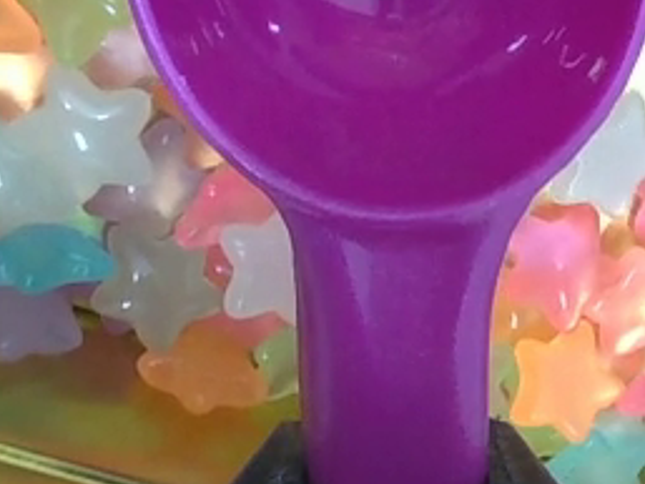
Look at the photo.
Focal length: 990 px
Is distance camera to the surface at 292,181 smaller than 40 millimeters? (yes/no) no
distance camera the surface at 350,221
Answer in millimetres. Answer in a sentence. Its depth is about 94 millimeters.
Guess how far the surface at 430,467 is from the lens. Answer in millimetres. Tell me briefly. Roughly 106 millimeters.
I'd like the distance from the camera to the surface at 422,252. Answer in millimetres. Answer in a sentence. It's about 97 millimeters away.
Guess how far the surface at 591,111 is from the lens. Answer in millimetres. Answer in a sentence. I'd estimate 94 millimeters.
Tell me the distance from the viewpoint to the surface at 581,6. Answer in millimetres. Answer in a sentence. That's 94 millimeters.
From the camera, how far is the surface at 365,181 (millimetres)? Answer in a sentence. It's about 95 millimeters away.
